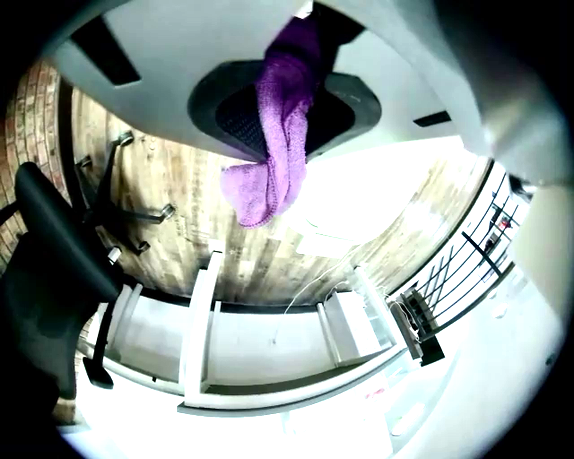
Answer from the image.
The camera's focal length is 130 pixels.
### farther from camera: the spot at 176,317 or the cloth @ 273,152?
The spot at 176,317.

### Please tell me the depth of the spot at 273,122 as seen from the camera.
~8 cm.

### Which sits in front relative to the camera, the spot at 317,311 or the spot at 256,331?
The spot at 256,331.

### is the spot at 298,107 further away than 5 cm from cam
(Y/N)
Y.

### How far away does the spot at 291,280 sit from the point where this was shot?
~103 cm.

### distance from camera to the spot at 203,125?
~5 cm.

